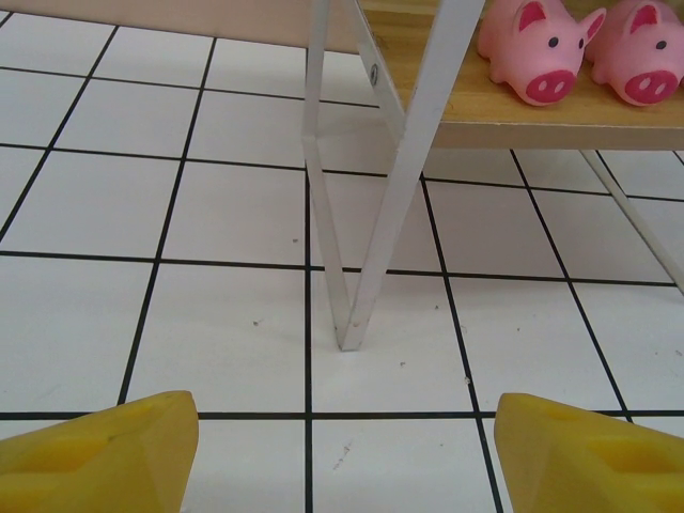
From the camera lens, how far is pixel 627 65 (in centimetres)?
15.5

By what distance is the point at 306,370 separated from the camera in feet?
0.816

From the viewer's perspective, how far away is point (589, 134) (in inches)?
6.04

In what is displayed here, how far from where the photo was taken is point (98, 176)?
31.3 cm

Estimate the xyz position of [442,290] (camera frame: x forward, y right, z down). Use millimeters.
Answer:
(298, 73, 22)

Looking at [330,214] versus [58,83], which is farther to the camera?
[58,83]

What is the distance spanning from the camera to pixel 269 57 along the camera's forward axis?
44.7 cm

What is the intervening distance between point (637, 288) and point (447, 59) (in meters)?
0.304

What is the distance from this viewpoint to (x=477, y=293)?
30.2 cm

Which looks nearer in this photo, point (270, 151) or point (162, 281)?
point (162, 281)

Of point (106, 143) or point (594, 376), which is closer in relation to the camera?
point (594, 376)

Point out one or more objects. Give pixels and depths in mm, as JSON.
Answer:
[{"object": "shelf leg", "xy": [374, 263], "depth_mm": 191}]

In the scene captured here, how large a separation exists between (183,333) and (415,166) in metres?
0.176

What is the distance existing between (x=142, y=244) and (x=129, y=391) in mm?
101

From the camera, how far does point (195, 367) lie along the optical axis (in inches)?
9.44

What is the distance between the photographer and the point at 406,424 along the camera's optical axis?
23.8 cm

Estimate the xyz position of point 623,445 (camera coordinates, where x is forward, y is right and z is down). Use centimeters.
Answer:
(7.0, 4.8, 3.1)
